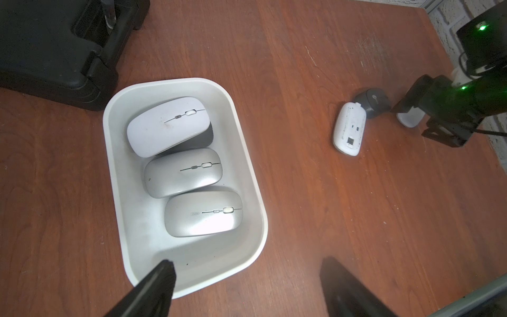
How far must the end effector travel sideways and vertically to aim directly at the black case located at x=60, y=53, in centimeters? Tell me briefly. Shift 23.5 cm left and 10.3 cm up.
What lateral offset separates the white storage box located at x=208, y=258 from the gripper's fingertips, in centimeters? Tell me briefly. Roughly 5.8 cm left.
What about the white mouse located at x=177, y=120, within 10 cm of the jaw tips? No.
lateral offset of the silver-white mouse located at x=199, y=213 from the gripper fingers, in centimeters? Tell me briefly. 6.9 cm left, approximately.
How far does the arm still need to advance before the fingertips are even with the black case located at x=60, y=53, in centimeters? Tell me briefly. Close to 19.3 cm.
Would the silver-white mouse located at x=199, y=213 remain out ahead of the end effector after it moves 8 cm forward? Yes.
